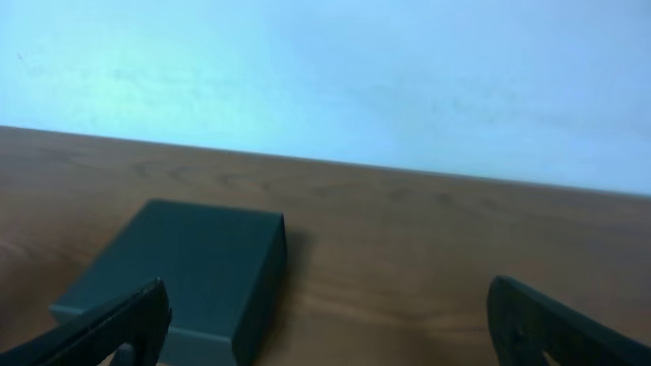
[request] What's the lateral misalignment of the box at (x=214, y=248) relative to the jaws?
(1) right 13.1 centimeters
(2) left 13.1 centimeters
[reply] 2
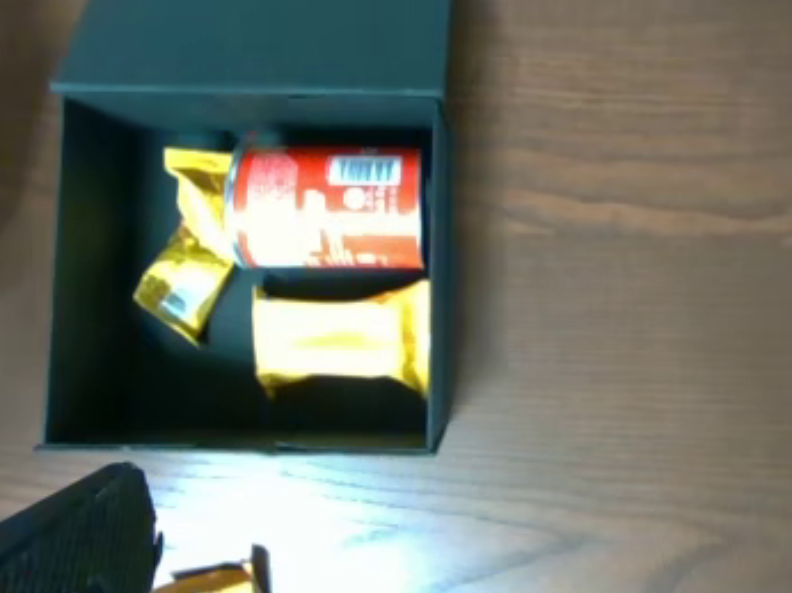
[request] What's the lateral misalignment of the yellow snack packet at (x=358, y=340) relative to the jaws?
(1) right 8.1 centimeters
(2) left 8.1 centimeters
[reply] 2
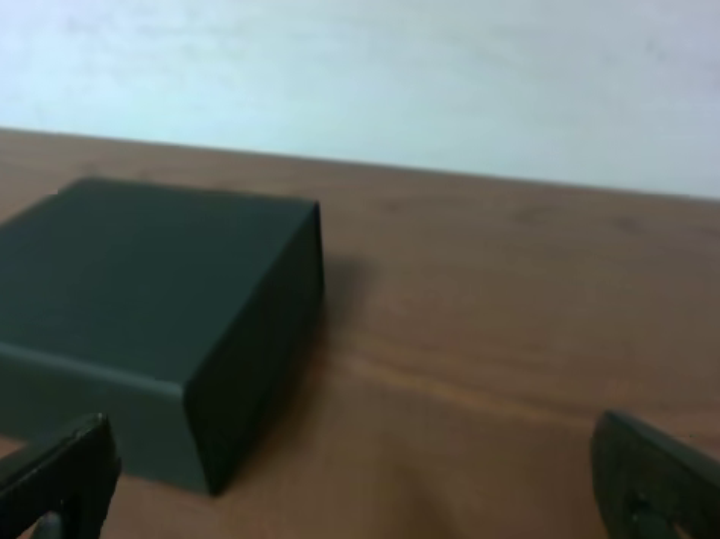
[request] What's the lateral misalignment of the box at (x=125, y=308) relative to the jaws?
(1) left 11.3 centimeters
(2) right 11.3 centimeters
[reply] 1
